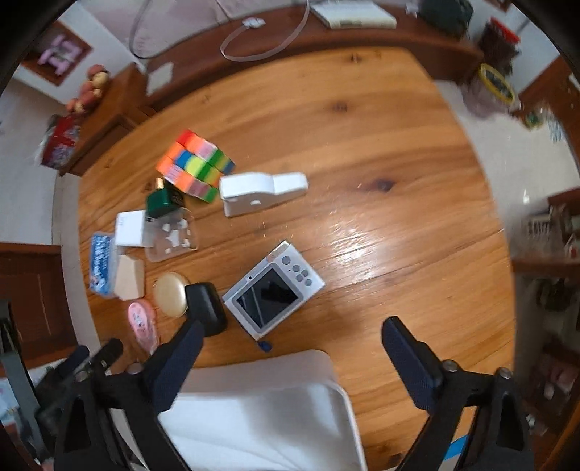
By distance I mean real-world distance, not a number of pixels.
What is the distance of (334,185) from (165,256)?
213 millimetres

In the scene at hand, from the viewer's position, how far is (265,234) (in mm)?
231

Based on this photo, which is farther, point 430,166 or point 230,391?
point 430,166

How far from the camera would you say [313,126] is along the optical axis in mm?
228

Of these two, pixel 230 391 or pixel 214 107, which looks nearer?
pixel 230 391

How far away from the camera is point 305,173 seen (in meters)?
0.23

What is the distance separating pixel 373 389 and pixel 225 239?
0.792 feet

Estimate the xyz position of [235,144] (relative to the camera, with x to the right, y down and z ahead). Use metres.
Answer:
(-0.070, -0.133, 0.237)

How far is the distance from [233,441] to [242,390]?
189 mm

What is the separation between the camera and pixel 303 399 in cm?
22.2

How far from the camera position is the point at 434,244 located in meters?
0.21

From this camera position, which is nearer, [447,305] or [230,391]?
[230,391]

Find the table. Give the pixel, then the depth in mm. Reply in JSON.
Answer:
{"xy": [362, 144], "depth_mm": 222}

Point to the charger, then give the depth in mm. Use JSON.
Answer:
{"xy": [204, 304], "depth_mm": 213}

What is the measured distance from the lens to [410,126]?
0.22 m

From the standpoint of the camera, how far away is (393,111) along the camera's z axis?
21.8cm

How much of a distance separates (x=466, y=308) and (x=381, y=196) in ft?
0.56

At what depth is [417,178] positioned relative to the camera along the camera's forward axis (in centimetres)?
21.5

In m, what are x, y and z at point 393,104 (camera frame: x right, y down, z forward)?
(0.129, -0.194, 0.218)
